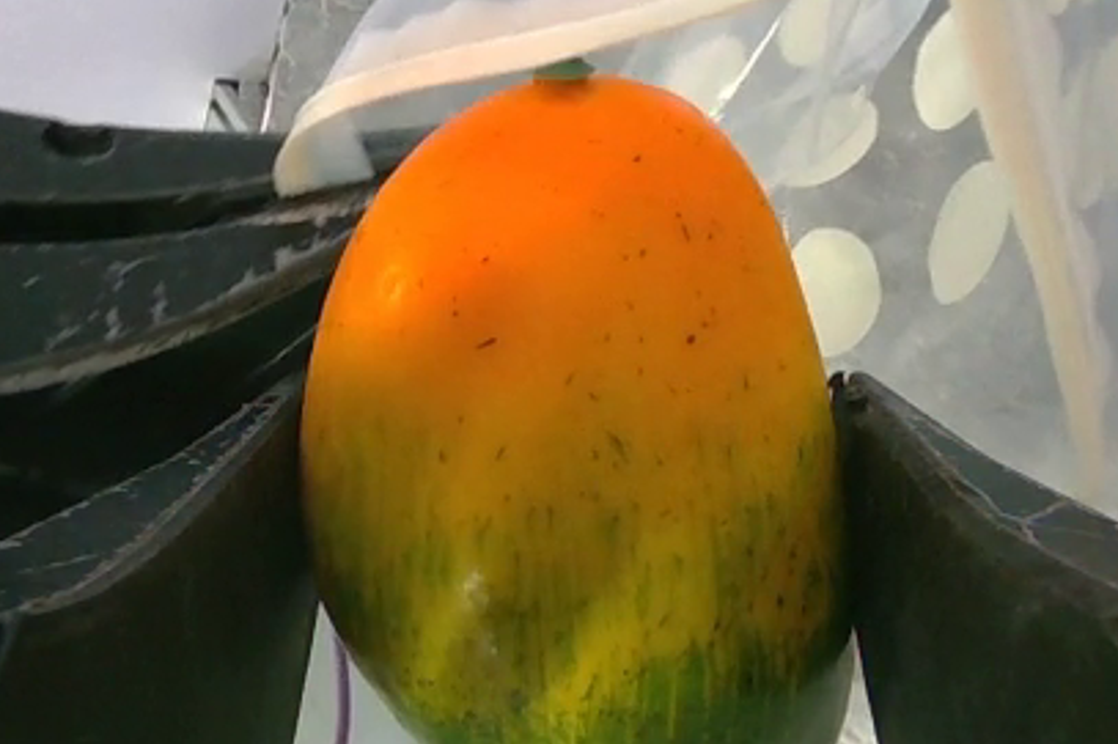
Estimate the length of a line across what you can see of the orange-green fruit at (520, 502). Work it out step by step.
True span ≈ 5.7 cm
Edges: (309, 514), (836, 486)
Span in pixels = sqrt((836 - 309)^2 + (514 - 486)^2) = 528 px
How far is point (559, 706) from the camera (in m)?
0.10
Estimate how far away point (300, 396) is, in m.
0.13
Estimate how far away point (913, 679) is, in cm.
10.3
